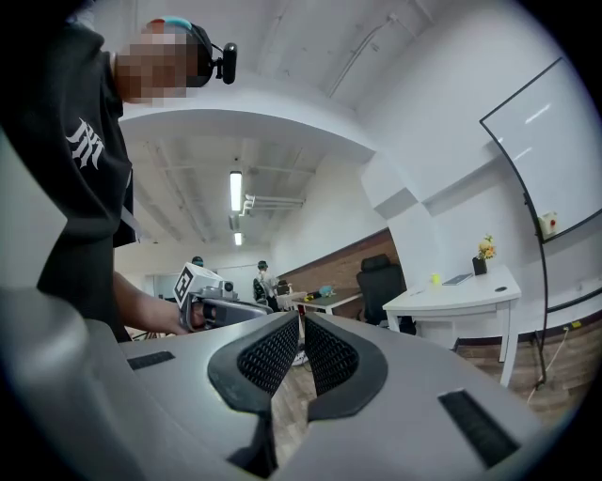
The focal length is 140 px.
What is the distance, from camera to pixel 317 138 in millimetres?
1055

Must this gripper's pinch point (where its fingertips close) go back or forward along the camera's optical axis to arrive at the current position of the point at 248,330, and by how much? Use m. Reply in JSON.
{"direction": "back", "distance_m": 0.032}

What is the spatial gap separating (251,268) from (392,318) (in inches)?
202.37

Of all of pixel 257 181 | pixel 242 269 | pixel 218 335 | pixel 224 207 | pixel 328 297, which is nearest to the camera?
pixel 218 335

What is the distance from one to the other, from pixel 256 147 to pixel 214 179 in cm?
121.3

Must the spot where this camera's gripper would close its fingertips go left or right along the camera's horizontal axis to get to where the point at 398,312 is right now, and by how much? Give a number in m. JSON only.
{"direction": "right", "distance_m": 0.624}

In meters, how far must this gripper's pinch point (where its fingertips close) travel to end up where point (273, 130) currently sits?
1.25

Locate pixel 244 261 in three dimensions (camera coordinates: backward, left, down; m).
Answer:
(-5.215, 2.281, 0.791)

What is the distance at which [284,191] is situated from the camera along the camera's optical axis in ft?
10.44

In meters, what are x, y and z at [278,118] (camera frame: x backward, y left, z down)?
(-0.844, 0.178, -0.905)

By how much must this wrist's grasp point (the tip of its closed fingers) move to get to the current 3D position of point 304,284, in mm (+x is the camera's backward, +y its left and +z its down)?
(-3629, -42, 1112)

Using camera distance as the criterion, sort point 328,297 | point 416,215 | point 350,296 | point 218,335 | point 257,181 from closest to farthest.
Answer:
point 218,335, point 416,215, point 350,296, point 328,297, point 257,181

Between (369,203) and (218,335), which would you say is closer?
(218,335)

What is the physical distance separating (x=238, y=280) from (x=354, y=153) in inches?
206.21

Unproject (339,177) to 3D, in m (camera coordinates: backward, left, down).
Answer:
(-2.087, -0.570, -1.017)

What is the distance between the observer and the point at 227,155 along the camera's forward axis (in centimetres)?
214.0

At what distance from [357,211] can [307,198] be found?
1.49 metres

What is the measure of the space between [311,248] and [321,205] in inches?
37.30

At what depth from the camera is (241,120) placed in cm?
79.0

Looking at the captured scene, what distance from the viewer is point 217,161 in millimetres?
2185

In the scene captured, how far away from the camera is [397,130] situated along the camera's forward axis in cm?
109.9

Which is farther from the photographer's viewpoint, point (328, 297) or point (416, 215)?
point (328, 297)

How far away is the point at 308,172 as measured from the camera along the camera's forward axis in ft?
8.76

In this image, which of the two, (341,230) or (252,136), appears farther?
(341,230)

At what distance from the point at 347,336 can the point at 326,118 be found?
159.3 centimetres

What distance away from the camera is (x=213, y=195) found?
3.02 m

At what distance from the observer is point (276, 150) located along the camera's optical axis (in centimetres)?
225.9
